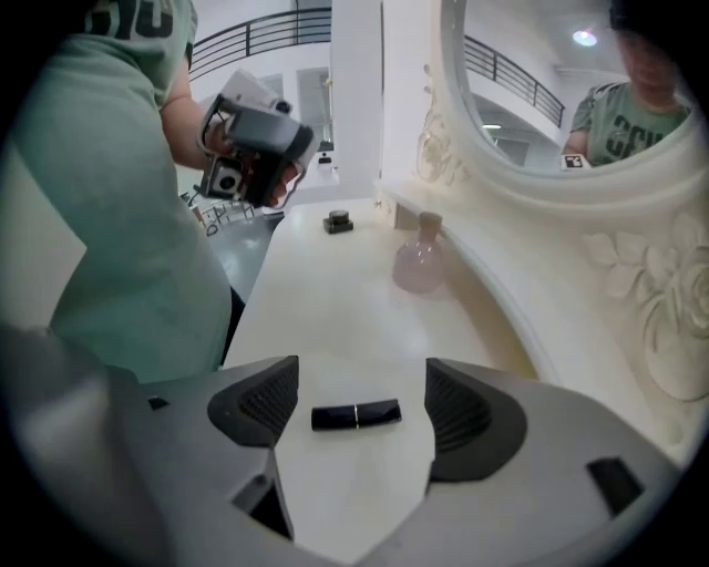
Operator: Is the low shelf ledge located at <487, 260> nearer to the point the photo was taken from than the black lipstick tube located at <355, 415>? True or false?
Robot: false
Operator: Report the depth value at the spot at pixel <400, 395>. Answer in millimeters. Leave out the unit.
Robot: 138
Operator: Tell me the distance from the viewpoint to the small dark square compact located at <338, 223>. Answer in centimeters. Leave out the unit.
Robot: 38.9
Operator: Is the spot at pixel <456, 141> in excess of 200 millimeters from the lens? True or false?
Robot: true
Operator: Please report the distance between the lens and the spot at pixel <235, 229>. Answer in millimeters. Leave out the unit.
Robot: 2405
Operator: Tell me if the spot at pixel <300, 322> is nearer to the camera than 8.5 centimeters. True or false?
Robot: false
